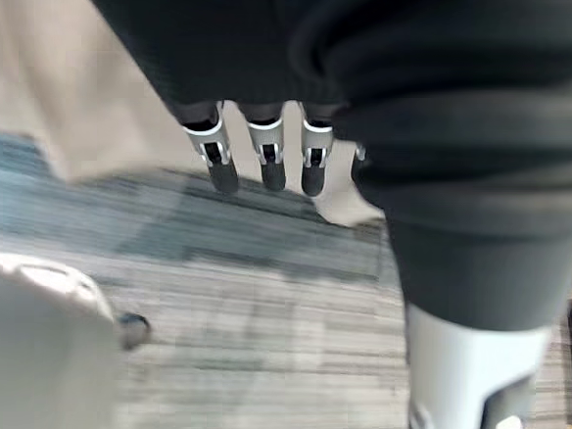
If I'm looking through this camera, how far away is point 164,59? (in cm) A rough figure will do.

8 centimeters

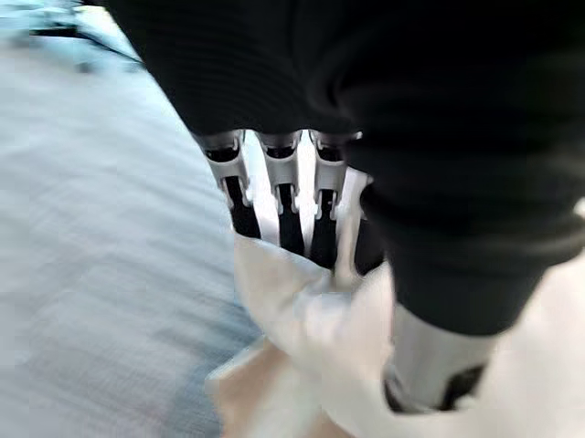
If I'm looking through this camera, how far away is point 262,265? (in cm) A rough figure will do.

15 centimeters

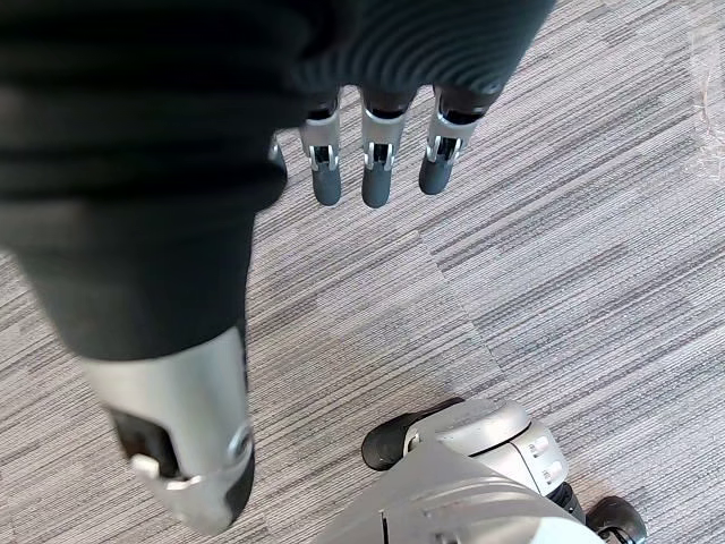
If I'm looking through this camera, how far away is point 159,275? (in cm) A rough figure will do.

6 centimeters

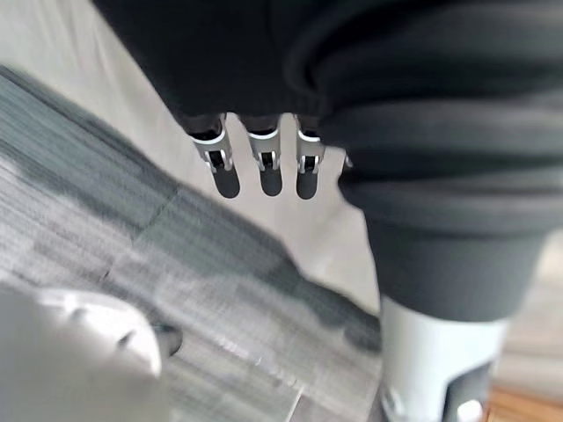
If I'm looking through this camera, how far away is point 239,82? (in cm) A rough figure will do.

7 centimeters

